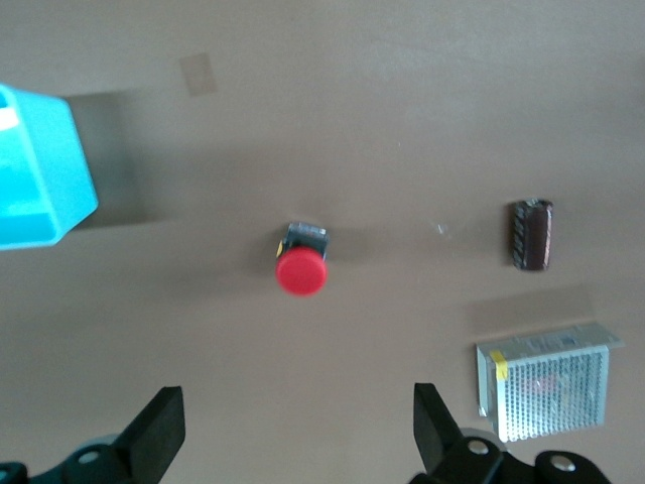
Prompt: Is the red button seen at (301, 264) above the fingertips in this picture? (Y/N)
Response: Y.

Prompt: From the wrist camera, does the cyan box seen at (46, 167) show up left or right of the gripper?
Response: Left, no doubt.

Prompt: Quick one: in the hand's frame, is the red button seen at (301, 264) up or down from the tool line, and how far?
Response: Roughly 3.8 cm up.

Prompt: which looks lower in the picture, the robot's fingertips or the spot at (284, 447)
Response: The spot at (284, 447) is lower in the picture.

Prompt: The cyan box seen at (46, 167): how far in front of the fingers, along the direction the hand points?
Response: 12.0 cm or so.

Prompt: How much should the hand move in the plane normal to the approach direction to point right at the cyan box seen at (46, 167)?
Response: You'd move 18.8 cm left and 10.8 cm up.

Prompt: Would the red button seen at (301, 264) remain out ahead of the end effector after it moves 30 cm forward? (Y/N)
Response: N

